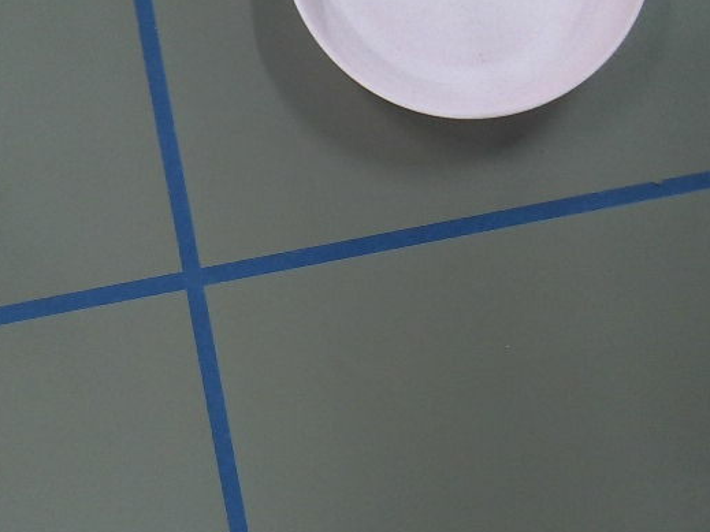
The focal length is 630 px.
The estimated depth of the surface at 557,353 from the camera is 0.359 m.
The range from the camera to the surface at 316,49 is 0.362 m.
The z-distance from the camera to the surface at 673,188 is 0.367 m.
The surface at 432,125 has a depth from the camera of 0.362 m.
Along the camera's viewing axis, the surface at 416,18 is 0.360 m out.
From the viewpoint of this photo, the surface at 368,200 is 0.358 m away.
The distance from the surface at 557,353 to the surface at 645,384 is 0.053 m.
